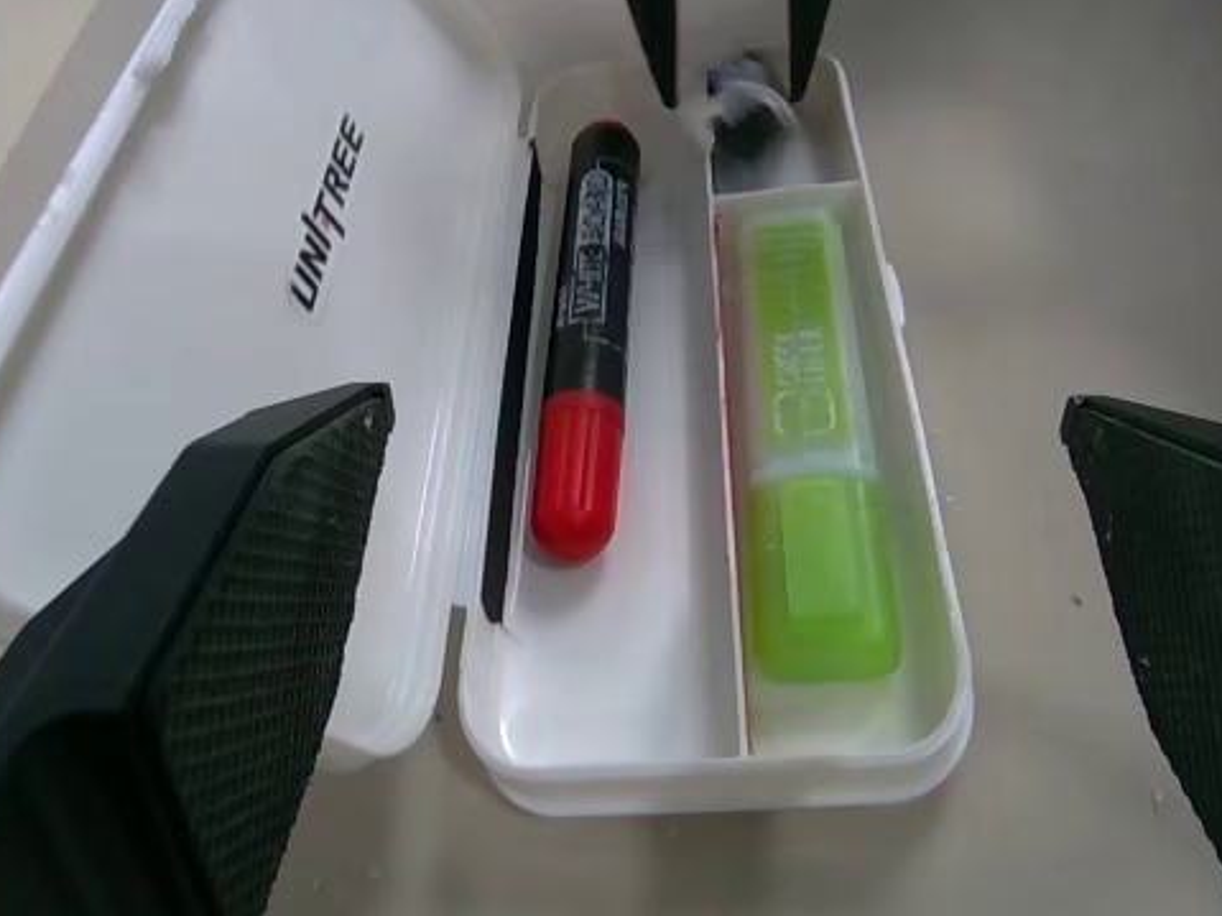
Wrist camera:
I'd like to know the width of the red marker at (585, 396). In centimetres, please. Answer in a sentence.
Side to side, the width of the red marker at (585, 396) is about 1.5 cm.
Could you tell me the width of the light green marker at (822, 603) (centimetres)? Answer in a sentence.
A grasp on the light green marker at (822, 603) requires a jaw opening of about 2.4 cm.
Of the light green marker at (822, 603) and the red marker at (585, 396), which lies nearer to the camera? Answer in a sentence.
Looking at the light green marker at (822, 603) and the red marker at (585, 396), the camera sits closer to the light green marker.
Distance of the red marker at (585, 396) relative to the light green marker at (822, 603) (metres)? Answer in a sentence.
Taking depth into account, the light green marker at (822, 603) and the red marker at (585, 396) are 0.062 m apart.
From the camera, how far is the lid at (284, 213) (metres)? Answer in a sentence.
From the viewpoint of this photo, the lid at (284, 213) is 0.175 m away.
